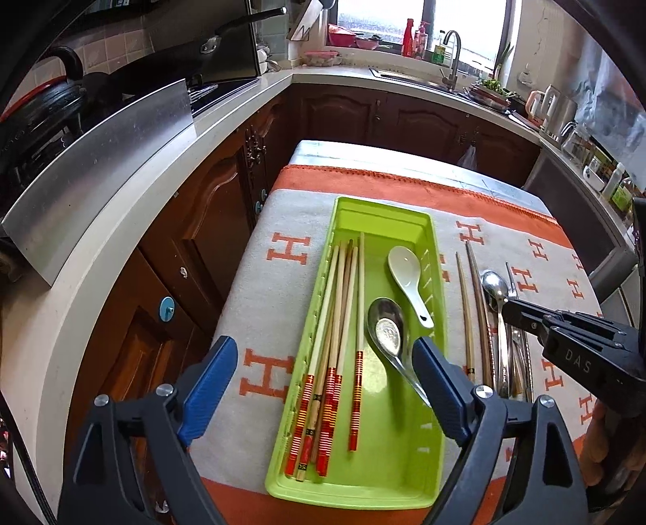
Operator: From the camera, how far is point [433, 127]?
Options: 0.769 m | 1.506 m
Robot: 0.769 m
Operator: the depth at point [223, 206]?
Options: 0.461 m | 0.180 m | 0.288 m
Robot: 0.461 m
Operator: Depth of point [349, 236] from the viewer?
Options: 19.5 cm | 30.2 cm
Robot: 30.2 cm
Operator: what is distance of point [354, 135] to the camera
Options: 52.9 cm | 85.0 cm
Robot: 85.0 cm
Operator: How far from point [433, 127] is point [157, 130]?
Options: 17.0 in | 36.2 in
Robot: 36.2 in
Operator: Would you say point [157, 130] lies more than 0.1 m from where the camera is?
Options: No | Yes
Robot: Yes
